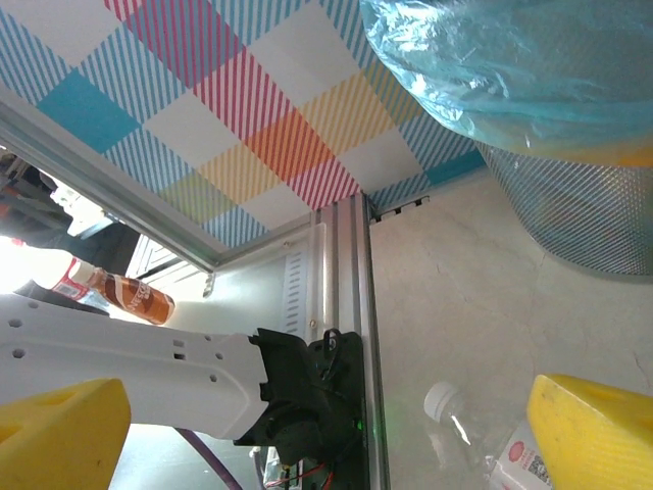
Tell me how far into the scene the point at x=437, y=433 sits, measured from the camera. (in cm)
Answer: about 35.2 centimeters
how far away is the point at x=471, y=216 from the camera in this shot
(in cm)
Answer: about 44.9 centimeters
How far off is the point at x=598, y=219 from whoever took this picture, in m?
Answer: about 0.277 meters
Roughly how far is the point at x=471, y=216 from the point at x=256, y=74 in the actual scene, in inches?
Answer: about 11.3 inches
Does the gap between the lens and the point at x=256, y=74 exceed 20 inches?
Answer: no
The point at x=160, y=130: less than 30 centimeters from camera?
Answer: no
